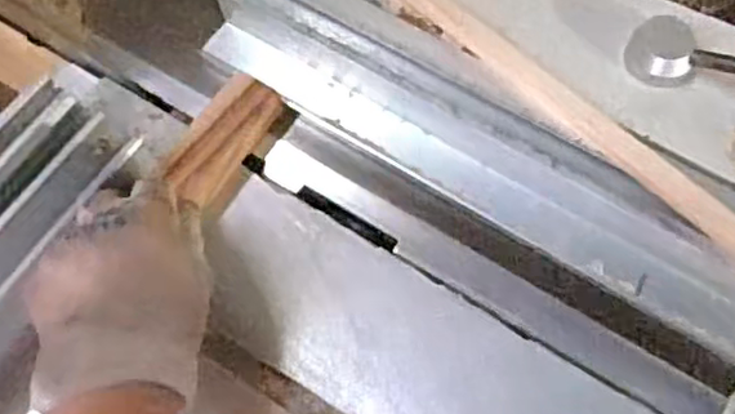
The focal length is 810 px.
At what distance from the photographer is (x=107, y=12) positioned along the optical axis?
662 mm

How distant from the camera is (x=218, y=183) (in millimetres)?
583

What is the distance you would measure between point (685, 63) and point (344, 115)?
246 millimetres

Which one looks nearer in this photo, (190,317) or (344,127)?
(190,317)

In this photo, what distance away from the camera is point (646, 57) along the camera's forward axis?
21.53 inches

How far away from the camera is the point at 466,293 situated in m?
0.56

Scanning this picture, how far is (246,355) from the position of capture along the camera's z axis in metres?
0.55

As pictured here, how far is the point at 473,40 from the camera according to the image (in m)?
0.56

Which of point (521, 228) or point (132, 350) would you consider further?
point (521, 228)

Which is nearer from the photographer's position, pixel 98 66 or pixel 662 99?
pixel 662 99

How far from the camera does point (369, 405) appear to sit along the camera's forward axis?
21.33 inches

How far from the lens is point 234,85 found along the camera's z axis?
0.59 m

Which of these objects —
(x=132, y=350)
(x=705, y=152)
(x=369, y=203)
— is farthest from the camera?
(x=369, y=203)

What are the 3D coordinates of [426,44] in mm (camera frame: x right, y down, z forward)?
(43, -117, 571)

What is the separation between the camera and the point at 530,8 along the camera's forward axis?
58.9cm

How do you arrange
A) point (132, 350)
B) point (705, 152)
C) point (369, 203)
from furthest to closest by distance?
point (369, 203), point (705, 152), point (132, 350)

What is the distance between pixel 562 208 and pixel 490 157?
60mm

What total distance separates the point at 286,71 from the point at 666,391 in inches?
13.78

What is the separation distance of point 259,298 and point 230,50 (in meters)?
0.20

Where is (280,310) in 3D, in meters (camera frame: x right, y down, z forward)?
(-0.057, 0.067, 0.559)

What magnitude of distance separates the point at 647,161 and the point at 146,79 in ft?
1.24

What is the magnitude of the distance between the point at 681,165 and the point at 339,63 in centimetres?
25.8

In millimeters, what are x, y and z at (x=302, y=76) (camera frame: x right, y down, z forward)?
(-49, -100, 616)
